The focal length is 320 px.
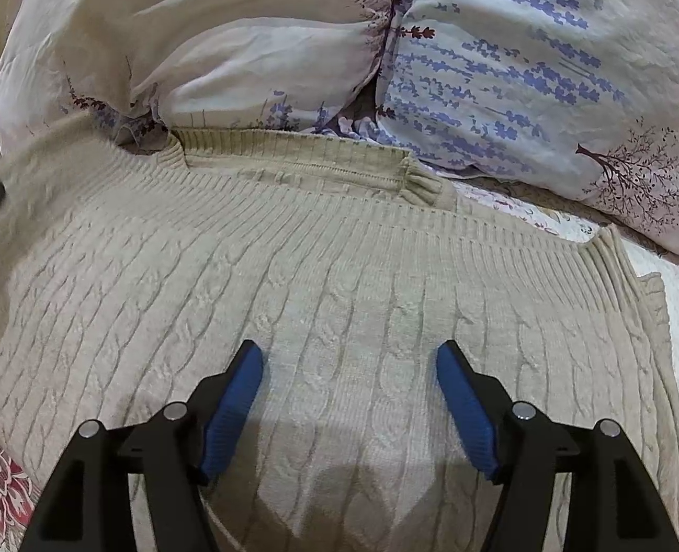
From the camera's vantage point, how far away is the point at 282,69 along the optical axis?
17.4 centimetres

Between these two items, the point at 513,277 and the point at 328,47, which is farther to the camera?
the point at 328,47

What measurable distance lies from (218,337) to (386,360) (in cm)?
6.2

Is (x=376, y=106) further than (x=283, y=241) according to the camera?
Yes

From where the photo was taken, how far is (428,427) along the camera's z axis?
93mm

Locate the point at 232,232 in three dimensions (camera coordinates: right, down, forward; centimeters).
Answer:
(-5.4, -2.2, 15.6)

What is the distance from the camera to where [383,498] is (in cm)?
7.9

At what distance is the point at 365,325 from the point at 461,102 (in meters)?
0.162

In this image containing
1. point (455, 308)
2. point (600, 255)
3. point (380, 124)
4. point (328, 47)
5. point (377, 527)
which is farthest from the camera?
point (380, 124)

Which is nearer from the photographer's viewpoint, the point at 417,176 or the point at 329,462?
the point at 329,462

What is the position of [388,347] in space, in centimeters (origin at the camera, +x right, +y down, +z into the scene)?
(1.8, 2.5, 11.3)

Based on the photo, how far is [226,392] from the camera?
0.270ft

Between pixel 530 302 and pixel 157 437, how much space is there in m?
0.150

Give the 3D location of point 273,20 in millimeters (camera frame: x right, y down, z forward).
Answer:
(-45, -164, 158)

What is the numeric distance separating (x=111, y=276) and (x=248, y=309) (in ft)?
0.253

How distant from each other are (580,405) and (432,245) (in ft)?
0.341

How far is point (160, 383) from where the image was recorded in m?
0.098

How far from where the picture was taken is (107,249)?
0.465ft

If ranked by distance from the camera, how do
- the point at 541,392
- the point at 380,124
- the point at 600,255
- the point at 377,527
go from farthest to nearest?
the point at 380,124 > the point at 600,255 > the point at 541,392 > the point at 377,527

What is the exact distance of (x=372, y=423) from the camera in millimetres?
95

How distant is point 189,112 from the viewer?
0.628 ft

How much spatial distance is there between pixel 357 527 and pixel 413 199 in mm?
173

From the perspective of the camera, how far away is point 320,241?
15.3 cm
